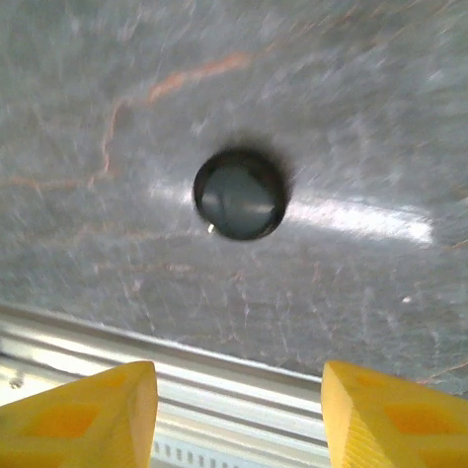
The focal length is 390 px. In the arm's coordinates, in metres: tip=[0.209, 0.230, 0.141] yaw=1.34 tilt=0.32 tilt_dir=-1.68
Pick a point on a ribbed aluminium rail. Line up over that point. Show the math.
Ribbed aluminium rail: pixel (67, 335)
Where the gripper would land: (314, 192)
Gap right in the picture: about -0.188 m
Gap up in the picture: about -0.146 m
Picture right, in the arm's axes = (cos(yaw), sin(yaw)) = (cos(1.34), sin(1.34)) = (0.229, 0.973)
Picture up, in the arm's axes = (-sin(yaw), cos(yaw)) = (-0.973, 0.229)
Move = gap right * picture right + gap up * picture up = -0.188 * (0.229, 0.973) + (-0.146) * (-0.973, 0.229) = (0.099, -0.216) m
New position = tip + move = (0.209, 0.230) + (0.099, -0.216) = (0.308, 0.014) m
Distance to move = sqrt(0.099^2 + (-0.216)^2) = 0.238 m
Lined up before moving (within 0.02 m)? 0.238 >= 0.02, so no
